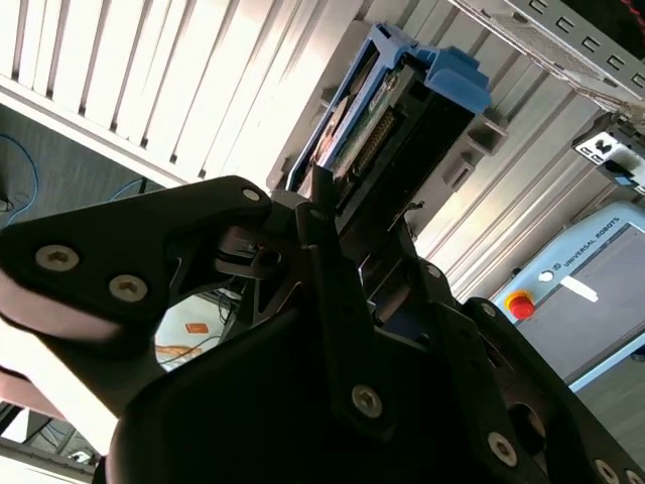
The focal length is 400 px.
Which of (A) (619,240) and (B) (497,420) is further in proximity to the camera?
(A) (619,240)

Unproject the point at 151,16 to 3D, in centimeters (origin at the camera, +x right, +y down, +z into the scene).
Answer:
(-18.0, -23.6, 41.9)

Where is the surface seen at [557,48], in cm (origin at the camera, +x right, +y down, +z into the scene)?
(16.8, -13.5, 28.0)

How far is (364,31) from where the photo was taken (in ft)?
1.331

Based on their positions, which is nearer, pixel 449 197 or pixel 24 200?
pixel 449 197

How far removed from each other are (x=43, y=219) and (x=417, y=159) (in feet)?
0.332

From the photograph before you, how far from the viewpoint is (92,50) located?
1.447 ft

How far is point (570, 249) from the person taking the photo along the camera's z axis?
0.482 meters

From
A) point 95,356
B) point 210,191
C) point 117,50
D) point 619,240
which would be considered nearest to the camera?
point 95,356

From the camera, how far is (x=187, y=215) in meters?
0.092

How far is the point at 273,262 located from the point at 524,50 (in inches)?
15.37

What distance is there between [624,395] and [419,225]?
2198 millimetres

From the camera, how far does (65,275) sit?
0.066m

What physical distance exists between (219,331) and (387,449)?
1638mm

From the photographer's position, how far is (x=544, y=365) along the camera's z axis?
0.103 metres

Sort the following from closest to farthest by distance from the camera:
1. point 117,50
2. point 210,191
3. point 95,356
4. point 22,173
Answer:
point 95,356, point 210,191, point 117,50, point 22,173

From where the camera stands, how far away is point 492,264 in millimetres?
546

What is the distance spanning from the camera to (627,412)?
206.0 centimetres

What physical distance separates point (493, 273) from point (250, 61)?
41.7 cm

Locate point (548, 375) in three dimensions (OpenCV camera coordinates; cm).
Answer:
(5.7, 3.4, 9.9)

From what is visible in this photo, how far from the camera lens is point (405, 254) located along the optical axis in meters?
0.130

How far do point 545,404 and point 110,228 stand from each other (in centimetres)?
10.5

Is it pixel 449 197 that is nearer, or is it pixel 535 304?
pixel 449 197
